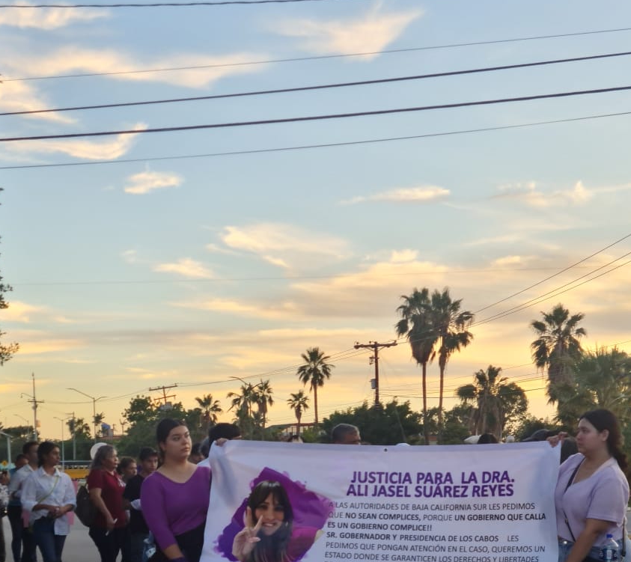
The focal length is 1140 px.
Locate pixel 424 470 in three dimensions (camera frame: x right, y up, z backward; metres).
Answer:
(0.74, -1.28, -7.67)

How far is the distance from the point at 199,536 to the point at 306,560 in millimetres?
770

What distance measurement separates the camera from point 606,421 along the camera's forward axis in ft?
21.6

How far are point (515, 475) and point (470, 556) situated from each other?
0.60 m

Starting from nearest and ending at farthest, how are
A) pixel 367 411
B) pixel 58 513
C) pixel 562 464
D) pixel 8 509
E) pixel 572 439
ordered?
1. pixel 562 464
2. pixel 572 439
3. pixel 58 513
4. pixel 8 509
5. pixel 367 411

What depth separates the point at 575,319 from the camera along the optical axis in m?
69.5

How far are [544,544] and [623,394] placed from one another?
50.2 metres

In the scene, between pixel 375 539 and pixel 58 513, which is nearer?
pixel 375 539

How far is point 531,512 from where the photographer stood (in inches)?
288

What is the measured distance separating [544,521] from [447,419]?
72.0 metres

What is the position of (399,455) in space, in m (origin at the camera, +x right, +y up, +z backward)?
(0.58, -1.20, -7.79)

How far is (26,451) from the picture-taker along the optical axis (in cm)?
1385

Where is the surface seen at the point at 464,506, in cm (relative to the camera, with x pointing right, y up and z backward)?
(99, -149, -748)

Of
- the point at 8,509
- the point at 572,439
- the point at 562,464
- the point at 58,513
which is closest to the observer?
the point at 562,464

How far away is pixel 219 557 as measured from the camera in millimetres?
7465

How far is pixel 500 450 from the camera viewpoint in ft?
24.6

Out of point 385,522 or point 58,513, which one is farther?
point 58,513

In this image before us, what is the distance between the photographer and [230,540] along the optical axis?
24.8 ft

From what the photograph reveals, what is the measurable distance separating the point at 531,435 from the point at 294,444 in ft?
8.34

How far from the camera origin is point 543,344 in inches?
2734

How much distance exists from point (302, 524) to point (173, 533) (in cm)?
96

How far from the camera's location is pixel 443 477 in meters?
7.61

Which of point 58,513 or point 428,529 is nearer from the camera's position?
point 428,529
